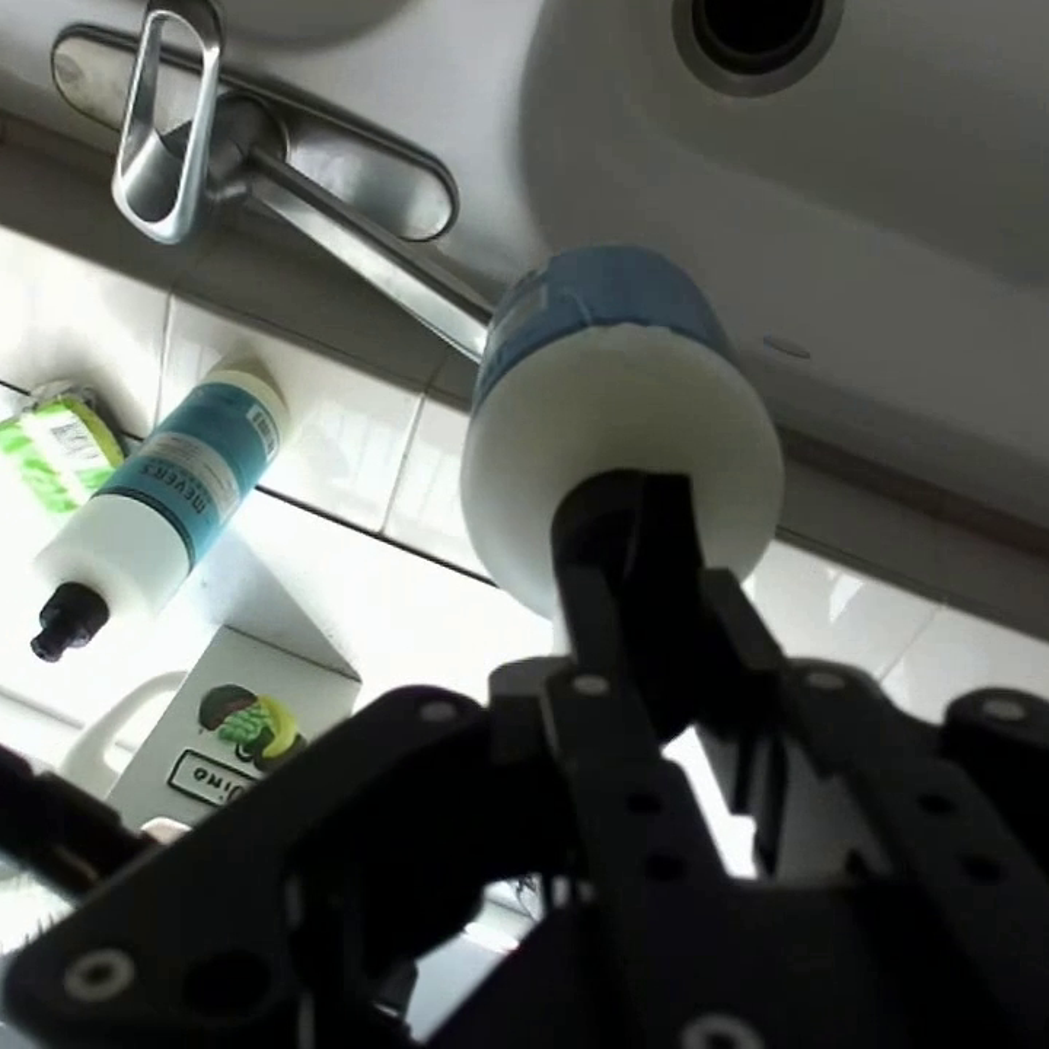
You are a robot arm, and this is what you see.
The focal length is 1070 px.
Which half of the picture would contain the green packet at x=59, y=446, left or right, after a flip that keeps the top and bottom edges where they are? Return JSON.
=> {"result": "right"}
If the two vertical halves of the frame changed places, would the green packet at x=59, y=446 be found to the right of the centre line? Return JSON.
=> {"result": "yes"}
